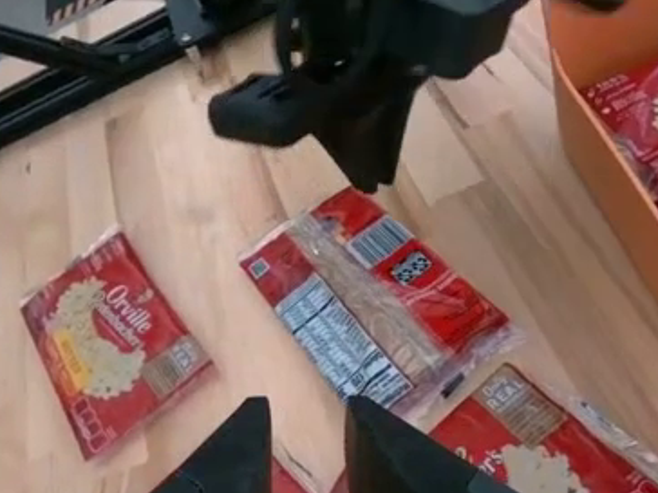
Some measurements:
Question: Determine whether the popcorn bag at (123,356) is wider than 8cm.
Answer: Yes.

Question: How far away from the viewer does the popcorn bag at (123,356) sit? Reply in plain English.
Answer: The camera is separated from the popcorn bag at (123,356) by 40.9cm.

